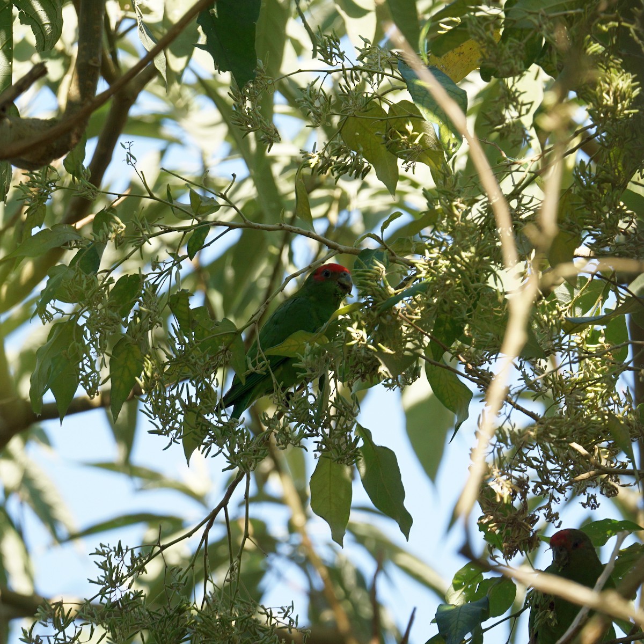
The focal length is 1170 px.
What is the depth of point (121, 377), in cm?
129.9
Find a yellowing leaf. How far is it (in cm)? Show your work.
Location: (460, 58)
Endpoints: (439, 68), (500, 36)
Apparent span = √((500 − 439)² + (68 − 36)²) = 69 px
True span ≈ 7.8 cm
Depth = focal length × true span ÷ apparent span = 1170 × 7.8 ÷ 69 = 132.3 cm
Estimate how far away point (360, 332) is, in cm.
119.2
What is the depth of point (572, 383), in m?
1.244
